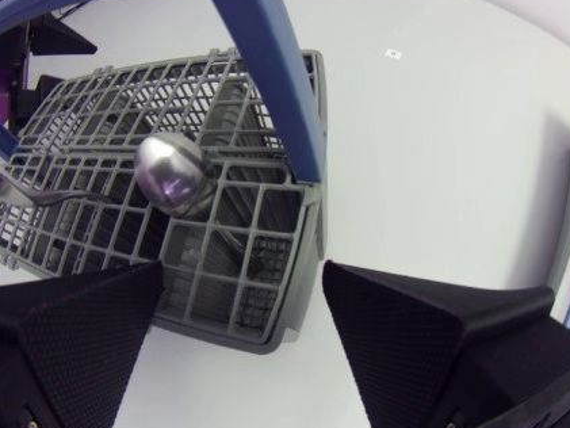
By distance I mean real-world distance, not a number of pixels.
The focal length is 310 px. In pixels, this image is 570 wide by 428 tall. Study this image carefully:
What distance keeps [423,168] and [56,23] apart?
385mm

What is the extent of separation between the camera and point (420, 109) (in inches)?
10.60

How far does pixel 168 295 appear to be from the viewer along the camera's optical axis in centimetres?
11.3

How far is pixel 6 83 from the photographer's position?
6.49 inches

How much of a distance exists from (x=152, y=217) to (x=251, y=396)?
0.149 meters

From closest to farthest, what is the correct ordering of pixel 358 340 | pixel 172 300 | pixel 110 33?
pixel 358 340
pixel 172 300
pixel 110 33

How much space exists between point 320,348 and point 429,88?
10.48 inches

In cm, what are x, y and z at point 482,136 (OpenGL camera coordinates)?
(19.4, 6.9, -24.8)

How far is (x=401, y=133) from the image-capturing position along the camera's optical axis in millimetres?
261

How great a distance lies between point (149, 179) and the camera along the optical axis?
106 millimetres

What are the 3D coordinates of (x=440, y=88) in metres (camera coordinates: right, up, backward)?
(0.168, 0.126, -0.276)

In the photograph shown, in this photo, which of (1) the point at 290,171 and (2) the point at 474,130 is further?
(2) the point at 474,130

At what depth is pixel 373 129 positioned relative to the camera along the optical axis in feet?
0.878

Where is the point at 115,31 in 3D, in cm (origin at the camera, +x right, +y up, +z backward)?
(-31.6, 34.7, -44.7)

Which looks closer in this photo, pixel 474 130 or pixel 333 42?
pixel 474 130

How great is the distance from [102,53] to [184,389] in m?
0.531

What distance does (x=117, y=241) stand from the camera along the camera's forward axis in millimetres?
123

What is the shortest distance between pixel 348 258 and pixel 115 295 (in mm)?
180

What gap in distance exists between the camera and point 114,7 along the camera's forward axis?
20.29 inches

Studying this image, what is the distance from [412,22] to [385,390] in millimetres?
420

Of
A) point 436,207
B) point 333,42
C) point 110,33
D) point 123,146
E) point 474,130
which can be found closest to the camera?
point 123,146

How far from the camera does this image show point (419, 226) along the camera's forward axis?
22.5 cm

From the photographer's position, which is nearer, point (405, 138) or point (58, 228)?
point (58, 228)
